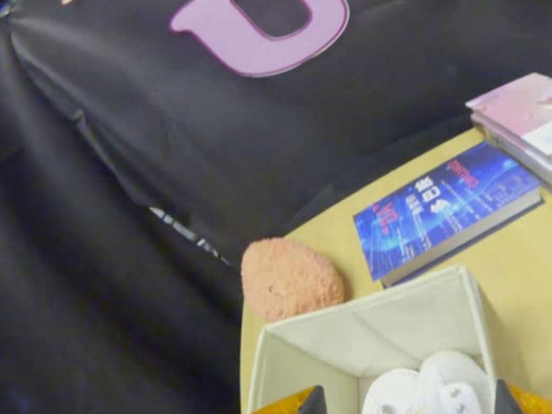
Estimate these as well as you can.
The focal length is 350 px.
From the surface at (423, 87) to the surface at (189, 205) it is 61.6 cm.
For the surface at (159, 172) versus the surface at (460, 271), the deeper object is the surface at (159, 172).
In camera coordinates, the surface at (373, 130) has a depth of 72.7 cm.
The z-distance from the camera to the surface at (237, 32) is 62.0 cm.
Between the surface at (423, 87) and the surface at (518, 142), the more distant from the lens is the surface at (423, 87).
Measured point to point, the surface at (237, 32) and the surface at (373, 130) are 39.0 cm apart.
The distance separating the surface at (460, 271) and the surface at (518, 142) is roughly 30.7 cm.
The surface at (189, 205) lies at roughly 86.2 cm from the camera.
